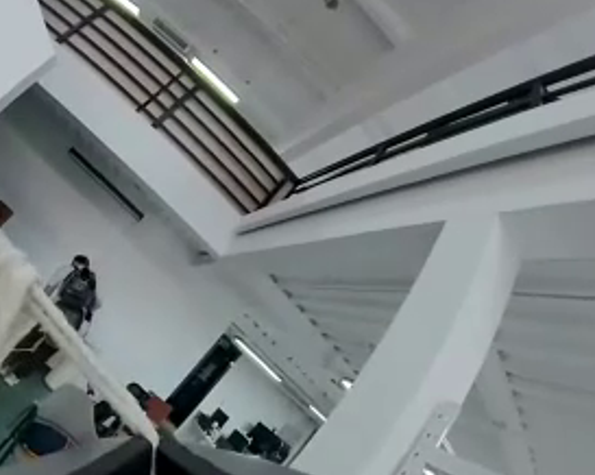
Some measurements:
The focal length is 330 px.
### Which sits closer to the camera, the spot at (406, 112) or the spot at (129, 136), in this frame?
the spot at (129, 136)

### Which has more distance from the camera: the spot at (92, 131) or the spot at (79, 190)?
the spot at (79, 190)

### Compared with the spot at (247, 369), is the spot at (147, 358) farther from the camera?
nope

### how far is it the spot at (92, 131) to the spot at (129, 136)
about 0.35 m

